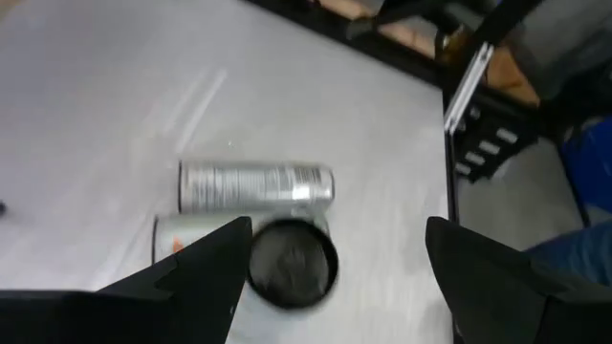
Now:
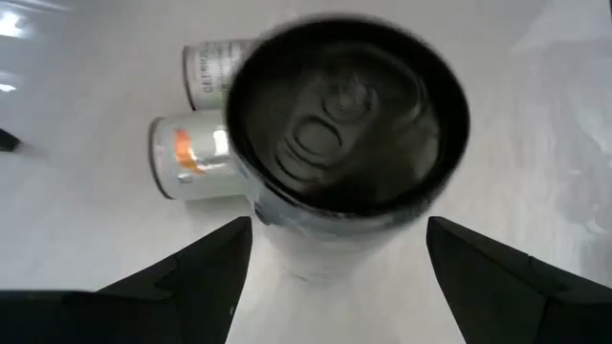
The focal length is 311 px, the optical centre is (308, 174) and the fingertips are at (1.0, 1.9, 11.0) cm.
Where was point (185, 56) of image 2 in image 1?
[181, 170]
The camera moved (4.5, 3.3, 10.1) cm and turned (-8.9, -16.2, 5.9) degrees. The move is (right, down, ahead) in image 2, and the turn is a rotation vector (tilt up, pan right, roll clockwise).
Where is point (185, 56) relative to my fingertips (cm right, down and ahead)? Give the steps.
Same point in image 1: (181, 170)
Lens distortion: small
Corrected for the turn = (181, 170) rotated by (8.9, 16.2, -5.9) degrees = (272, 131)
Parallax in x = 272 - 185 = 87 px
Pixels from centre = 272 - 308 = -36 px
Depth = (focal length × move right - pixels from centre × move ahead) / parallax = (311 × 4.5 - (-36) × 10.1) / 87 = (1399.5 - (-363.6)) / 87 = 1763.1 / 87 = 20.3 cm
Right of the camera ≈ -8.1 cm
Down from the camera ≈ -7.8 cm
Offset = (right, down, depth) - fingertips = (-8.1, -7.8, 20.3) - (1.0, 1.9, 11.0) = (-9.1, -9.7, 9.3) cm
Between the fingers? no
